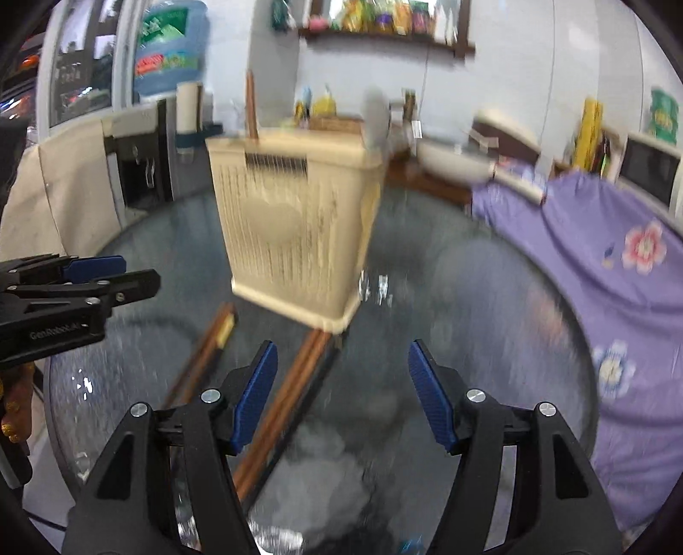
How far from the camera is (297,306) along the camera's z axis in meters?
0.246

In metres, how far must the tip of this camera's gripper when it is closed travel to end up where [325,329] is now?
0.112

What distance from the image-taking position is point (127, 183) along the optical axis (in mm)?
740

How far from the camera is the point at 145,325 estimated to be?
21.6 centimetres

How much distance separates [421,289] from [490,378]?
0.137 meters

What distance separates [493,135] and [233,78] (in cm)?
95.8

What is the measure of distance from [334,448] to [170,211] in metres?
0.490

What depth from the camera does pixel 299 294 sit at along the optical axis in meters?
0.234

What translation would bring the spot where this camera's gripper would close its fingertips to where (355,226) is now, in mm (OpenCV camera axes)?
(9, -70, 48)

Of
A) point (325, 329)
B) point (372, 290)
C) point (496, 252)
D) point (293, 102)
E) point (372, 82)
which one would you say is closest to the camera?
point (325, 329)

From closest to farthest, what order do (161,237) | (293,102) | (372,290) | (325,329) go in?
(325,329), (372,290), (161,237), (293,102)

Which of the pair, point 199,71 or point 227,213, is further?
point 199,71

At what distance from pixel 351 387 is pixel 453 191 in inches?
27.16

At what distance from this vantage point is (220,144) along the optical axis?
0.567 ft

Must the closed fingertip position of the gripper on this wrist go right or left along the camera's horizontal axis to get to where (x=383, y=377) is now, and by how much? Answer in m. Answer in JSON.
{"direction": "right", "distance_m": 0.034}

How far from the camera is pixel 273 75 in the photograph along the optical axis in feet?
2.686

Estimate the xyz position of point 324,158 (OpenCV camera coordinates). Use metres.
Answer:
(-0.010, -0.072, 0.151)

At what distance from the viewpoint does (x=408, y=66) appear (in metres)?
0.841

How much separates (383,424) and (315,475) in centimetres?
6.4

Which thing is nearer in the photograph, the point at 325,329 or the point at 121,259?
the point at 121,259

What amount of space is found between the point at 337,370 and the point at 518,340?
0.690ft

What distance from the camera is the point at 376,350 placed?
231 mm

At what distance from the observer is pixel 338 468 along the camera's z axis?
143 mm

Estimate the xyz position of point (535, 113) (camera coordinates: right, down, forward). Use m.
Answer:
(0.878, -0.733, 0.767)

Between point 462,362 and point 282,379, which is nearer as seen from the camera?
point 282,379

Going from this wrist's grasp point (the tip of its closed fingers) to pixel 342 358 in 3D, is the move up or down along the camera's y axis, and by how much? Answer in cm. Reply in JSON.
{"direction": "down", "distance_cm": 3.5}

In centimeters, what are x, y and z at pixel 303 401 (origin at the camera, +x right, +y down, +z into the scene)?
(-2.9, 9.6, 18.3)
